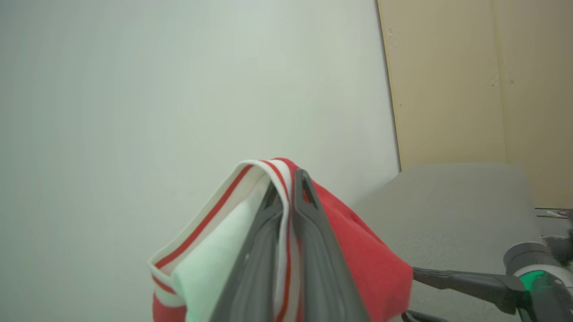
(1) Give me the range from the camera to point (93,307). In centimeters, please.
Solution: about 35 cm
